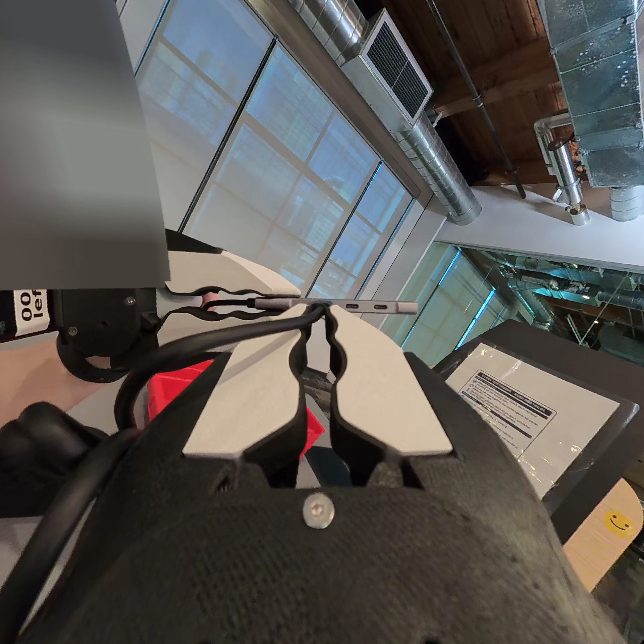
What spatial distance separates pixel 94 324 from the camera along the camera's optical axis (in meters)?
0.169

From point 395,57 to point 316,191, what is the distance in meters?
1.309

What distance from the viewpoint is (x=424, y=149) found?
8.491 feet

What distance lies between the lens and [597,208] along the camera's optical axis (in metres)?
2.365

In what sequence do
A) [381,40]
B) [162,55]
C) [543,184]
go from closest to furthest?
[381,40] < [162,55] < [543,184]

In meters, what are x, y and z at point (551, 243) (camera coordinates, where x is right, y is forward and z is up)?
(2.146, 2.529, 0.739)

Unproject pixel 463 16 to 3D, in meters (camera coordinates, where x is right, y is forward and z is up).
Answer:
(1.096, 2.095, 2.365)

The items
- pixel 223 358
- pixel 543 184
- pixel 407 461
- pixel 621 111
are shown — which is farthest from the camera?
pixel 543 184

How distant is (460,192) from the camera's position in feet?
9.729

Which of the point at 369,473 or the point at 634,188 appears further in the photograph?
the point at 634,188

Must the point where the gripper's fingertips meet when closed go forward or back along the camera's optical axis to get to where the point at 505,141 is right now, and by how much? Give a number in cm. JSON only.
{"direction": "forward", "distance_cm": 276.9}

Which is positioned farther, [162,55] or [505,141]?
[505,141]

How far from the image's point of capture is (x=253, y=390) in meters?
0.080

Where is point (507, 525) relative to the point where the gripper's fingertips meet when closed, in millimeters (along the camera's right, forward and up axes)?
(37, -94, -46)

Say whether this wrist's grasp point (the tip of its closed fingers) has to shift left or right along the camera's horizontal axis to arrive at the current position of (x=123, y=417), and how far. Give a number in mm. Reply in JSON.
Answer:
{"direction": "left", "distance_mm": 58}

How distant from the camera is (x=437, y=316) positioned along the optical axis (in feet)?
15.938

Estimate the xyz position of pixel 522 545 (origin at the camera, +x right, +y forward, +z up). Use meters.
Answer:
(0.036, 0.049, -0.040)

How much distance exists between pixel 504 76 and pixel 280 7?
1.894 metres

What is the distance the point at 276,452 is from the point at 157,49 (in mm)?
3168

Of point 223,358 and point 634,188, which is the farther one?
point 634,188

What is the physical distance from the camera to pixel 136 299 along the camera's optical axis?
168 mm

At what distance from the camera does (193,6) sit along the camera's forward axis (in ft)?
6.812

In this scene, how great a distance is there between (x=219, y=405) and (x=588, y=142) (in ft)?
8.790

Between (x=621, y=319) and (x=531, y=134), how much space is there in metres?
3.580

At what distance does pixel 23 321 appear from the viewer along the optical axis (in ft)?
0.469

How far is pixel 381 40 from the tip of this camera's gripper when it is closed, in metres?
2.704

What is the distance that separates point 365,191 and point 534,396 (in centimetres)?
339.7
